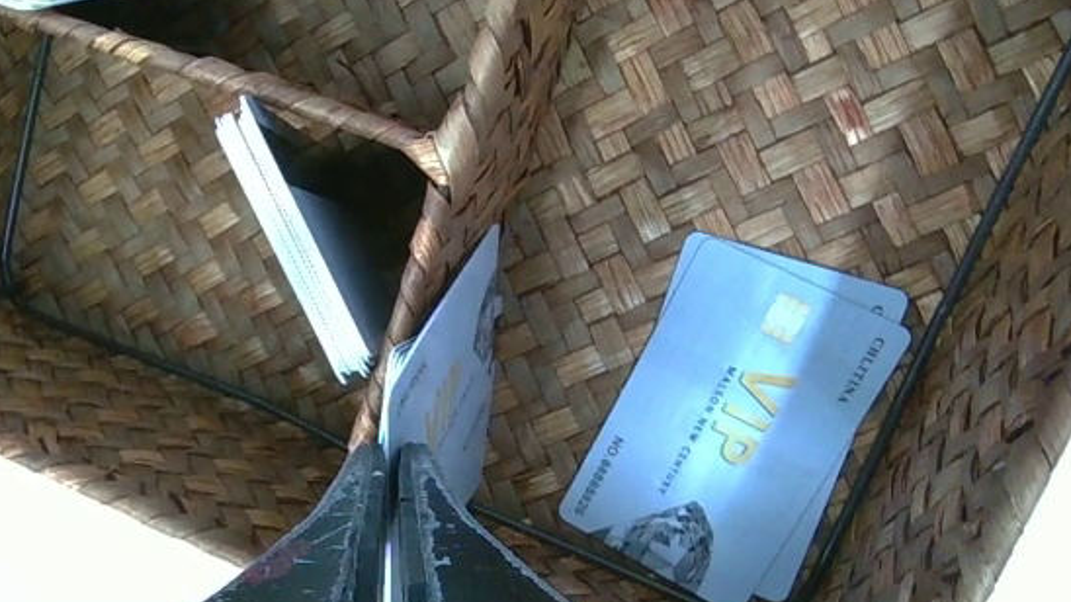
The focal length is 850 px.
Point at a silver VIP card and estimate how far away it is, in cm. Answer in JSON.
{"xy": [741, 423], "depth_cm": 21.6}
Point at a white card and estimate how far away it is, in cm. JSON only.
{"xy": [452, 362], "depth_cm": 17.6}
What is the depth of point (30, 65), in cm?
25.6
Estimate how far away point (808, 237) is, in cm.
20.8
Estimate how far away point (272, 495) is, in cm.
21.0
